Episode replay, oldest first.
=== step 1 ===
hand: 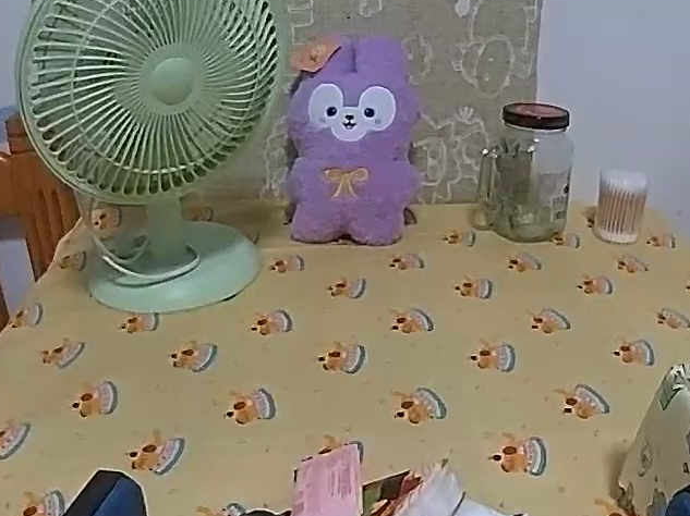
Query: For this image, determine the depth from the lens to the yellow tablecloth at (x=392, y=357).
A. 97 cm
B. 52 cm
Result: B.
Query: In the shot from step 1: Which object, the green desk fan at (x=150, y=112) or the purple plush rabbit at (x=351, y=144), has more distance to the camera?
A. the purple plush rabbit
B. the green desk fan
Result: A.
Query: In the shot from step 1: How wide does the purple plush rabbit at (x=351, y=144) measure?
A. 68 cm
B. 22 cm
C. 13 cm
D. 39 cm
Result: C.
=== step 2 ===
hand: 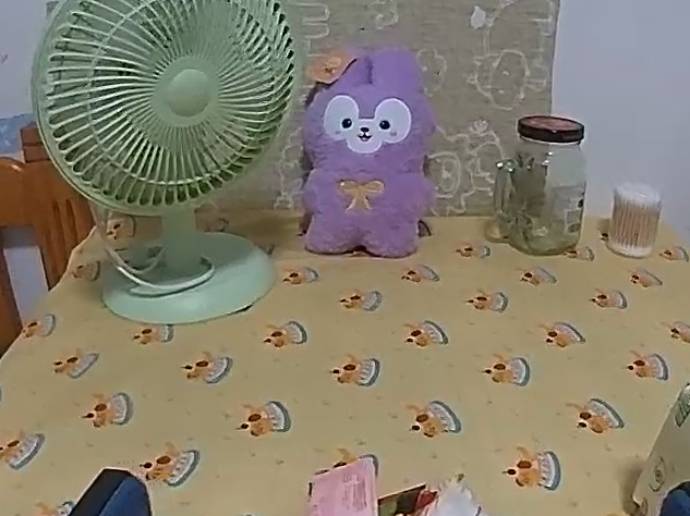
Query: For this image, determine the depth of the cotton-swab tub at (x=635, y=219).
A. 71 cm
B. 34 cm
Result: A.
